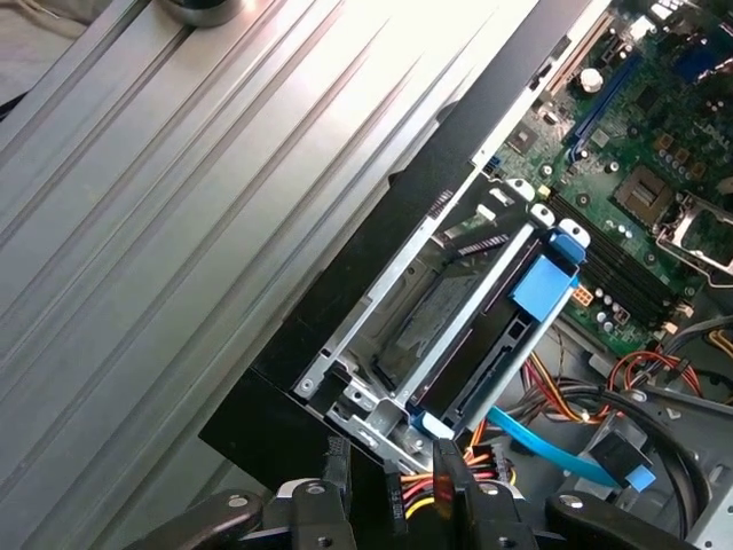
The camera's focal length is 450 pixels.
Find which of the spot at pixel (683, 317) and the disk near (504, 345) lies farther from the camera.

spot at pixel (683, 317)

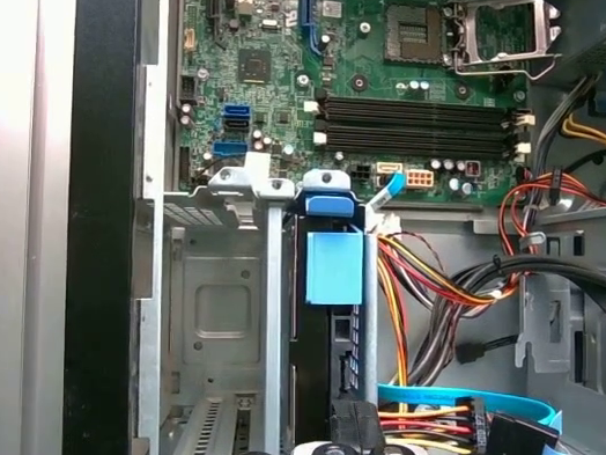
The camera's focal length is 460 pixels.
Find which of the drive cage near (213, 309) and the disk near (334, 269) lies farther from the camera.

drive cage

